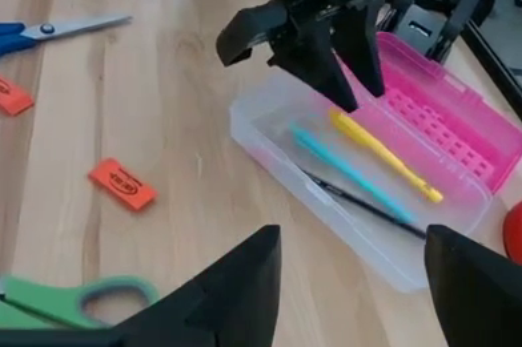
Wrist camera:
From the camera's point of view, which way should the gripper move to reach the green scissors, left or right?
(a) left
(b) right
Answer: (a)
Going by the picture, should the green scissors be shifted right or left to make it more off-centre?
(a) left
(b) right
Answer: (a)
